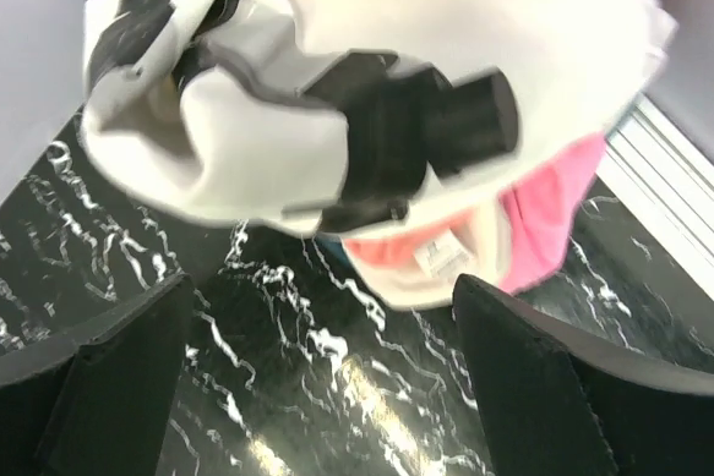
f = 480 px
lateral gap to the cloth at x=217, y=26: Left by 0.044 m
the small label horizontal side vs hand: Right
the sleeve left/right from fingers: Right by 0.124 m
